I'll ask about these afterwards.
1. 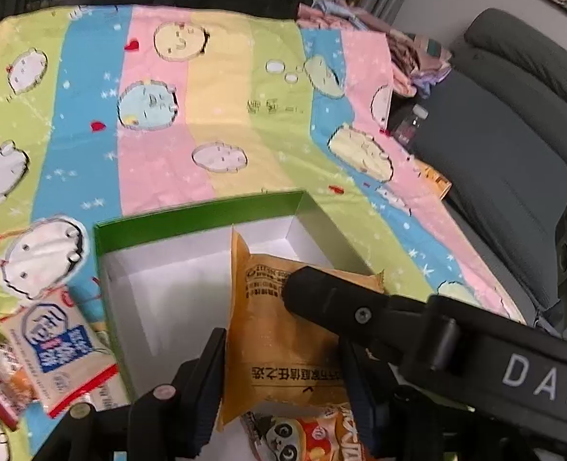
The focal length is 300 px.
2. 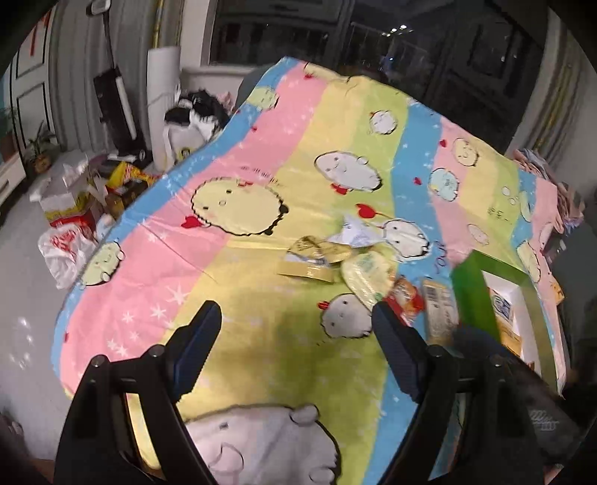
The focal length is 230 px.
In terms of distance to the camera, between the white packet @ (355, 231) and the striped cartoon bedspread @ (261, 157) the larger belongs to the striped cartoon bedspread.
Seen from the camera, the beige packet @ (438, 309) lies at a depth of 26.6 centimeters.
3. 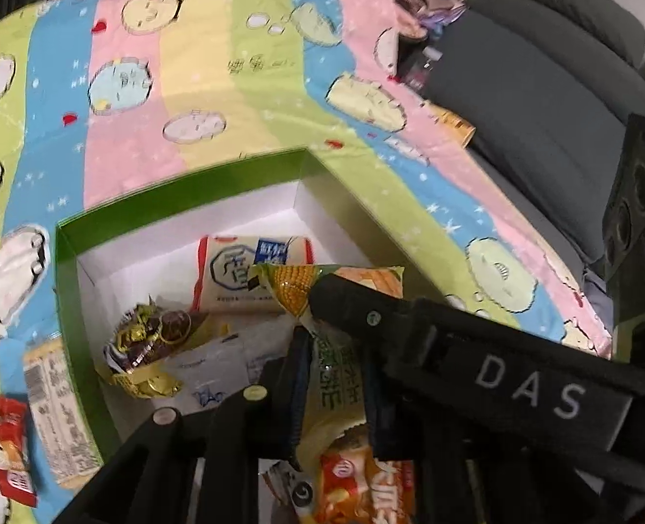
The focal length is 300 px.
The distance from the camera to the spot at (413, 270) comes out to 19.1 centimeters.
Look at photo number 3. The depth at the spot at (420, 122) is 51.9 centimeters.
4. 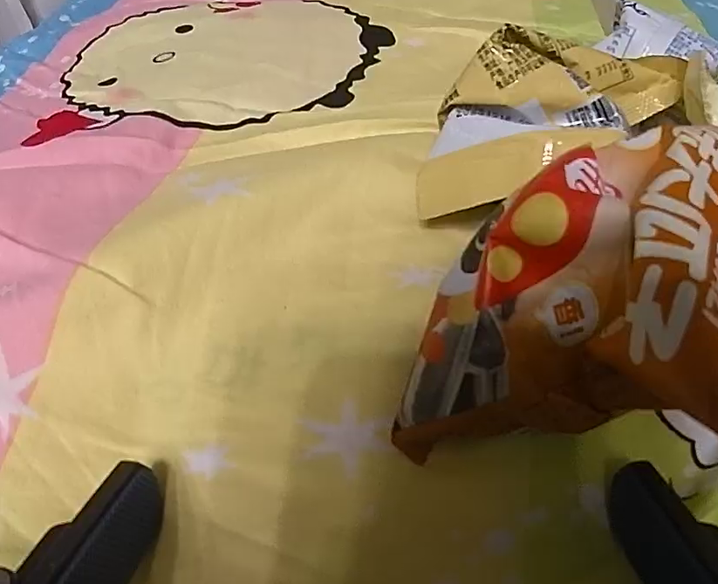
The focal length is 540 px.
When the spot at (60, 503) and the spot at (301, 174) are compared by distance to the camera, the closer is the spot at (60, 503).
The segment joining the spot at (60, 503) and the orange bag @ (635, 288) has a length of 12.1 centimeters.
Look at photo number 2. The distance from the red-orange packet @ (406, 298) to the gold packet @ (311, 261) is 13.3 centimeters.
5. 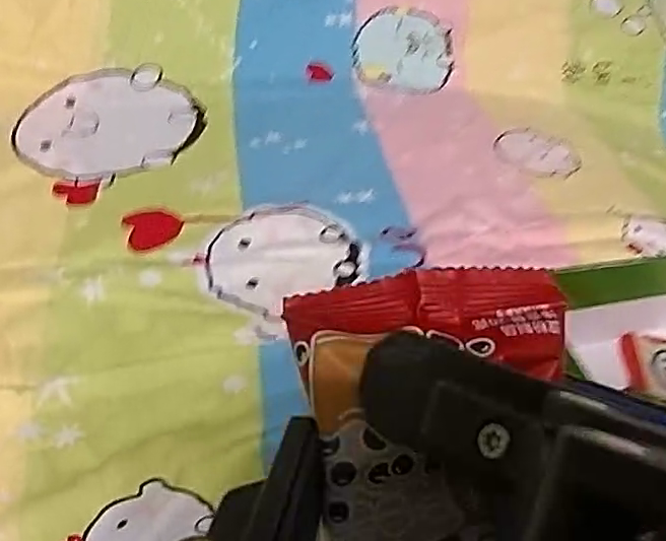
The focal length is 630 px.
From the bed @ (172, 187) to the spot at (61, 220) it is 8.4 centimeters.
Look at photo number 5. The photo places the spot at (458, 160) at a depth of 50.3 centimeters.
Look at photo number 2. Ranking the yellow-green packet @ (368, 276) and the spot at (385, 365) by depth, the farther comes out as the yellow-green packet @ (368, 276).
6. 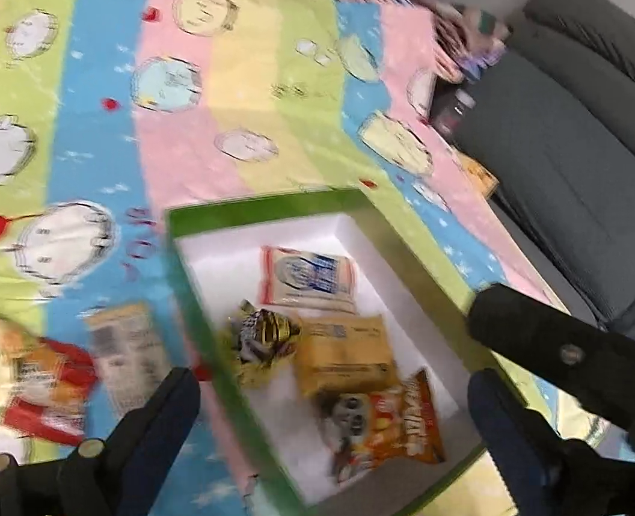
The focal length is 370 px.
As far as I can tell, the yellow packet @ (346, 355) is 28.0 centimeters from the camera.
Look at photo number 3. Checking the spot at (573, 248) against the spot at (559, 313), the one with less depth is the spot at (559, 313).
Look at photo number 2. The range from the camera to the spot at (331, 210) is 38.5 centimeters.
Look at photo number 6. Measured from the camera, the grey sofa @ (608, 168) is 61.8 centimeters away.
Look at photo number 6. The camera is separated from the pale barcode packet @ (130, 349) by 23.5 centimeters.
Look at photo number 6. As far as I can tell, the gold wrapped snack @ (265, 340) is 24.4 centimeters from the camera.
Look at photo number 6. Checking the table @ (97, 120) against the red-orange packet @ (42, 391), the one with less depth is the red-orange packet.
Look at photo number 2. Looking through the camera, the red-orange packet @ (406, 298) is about 26.6 centimeters away.
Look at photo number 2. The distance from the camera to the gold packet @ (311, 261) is 26.3 centimeters.
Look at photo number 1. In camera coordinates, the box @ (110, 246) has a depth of 20.4 centimeters.
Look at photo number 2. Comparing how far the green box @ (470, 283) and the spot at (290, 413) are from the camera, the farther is the green box @ (470, 283).
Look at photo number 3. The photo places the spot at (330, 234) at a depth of 24.0 centimeters.
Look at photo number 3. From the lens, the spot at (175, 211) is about 19.5 centimeters away.
